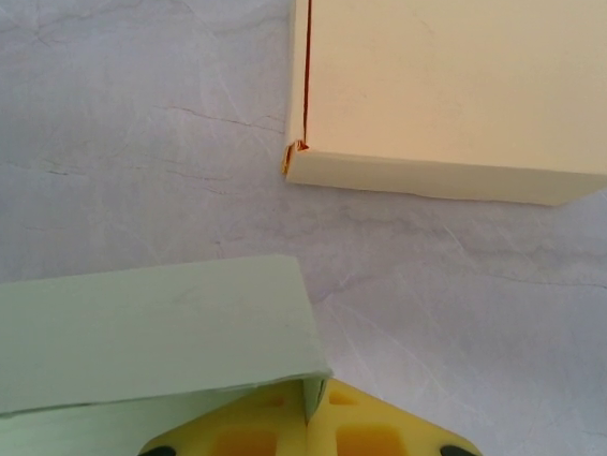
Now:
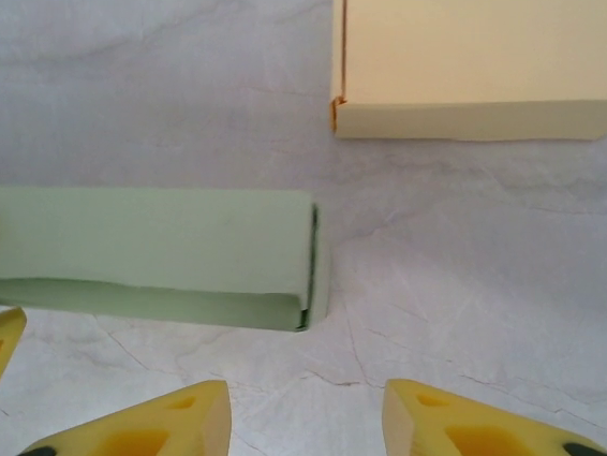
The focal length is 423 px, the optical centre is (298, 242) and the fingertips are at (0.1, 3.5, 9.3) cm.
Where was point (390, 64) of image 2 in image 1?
[362, 108]
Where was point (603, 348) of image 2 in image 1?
[561, 431]
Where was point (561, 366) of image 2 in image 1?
[521, 452]
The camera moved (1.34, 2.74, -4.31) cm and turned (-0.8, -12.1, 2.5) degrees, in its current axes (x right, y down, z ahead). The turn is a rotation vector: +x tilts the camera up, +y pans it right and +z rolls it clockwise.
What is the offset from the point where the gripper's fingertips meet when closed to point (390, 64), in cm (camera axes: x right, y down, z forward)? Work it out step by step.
In image 1: (362, 108)
Lens distortion: small
Without the rotation = (362, 108) rotated by (0.8, 12.1, -2.5) degrees = (452, 89)
Disparity in x = 452 - 390 = 62 px
Pixels from centre = 452 - 298 = 154 px
Depth = (focal length × move right - pixels from centre × move ahead) / disparity = (423 × 1.34 - 154 × (-4.31)) / 62 = (566.82 - (-663.74)) / 62 = 1230.56 / 62 = 19.8 cm
Right of the camera = (x - centre x) × depth / focal length = (390 - 298) × 19.8 / 423 = 4.3 cm
Down from the camera = (y - centre y) × depth / focal length = (64 - 242) × 19.8 / 423 = -8.3 cm
Offset = (right, down, depth) - fingertips = (4.3, -8.3, 19.8) - (0.1, 3.5, 9.3) = (4.2, -11.8, 10.5) cm
Is that point where the fingertips would close? no
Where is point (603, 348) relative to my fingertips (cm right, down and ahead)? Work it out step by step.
In image 1: (561, 431)
Lens distortion: small
Without the rotation = (561, 431) rotated by (0.8, 12.1, -2.5) degrees = (714, 442)
Disparity in x = 714 - 603 = 111 px
Pixels from centre = 714 - 298 = 416 px
Depth = (focal length × move right - pixels from centre × move ahead) / disparity = (423 × 1.34 - 416 × (-4.31)) / 111 = (566.82 - (-1792.96)) / 111 = 2359.78 / 111 = 21.3 cm
Right of the camera ≈ 15.6 cm
Down from the camera ≈ 5.4 cm
Offset = (right, down, depth) - fingertips = (15.6, 5.4, 21.3) - (0.1, 3.5, 9.3) = (15.5, 1.9, 12.0) cm
Is that point where the fingertips would close? no
